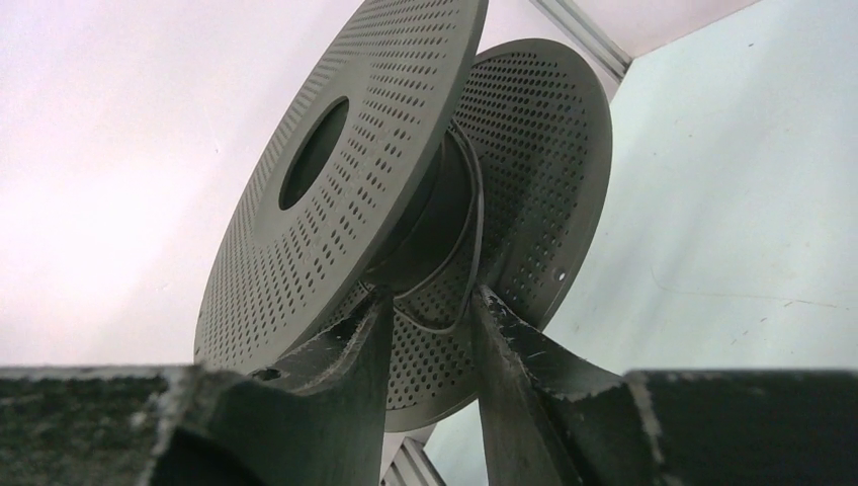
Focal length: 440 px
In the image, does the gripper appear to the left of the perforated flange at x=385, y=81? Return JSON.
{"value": false}
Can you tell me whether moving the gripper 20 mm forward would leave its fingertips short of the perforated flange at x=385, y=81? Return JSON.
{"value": true}
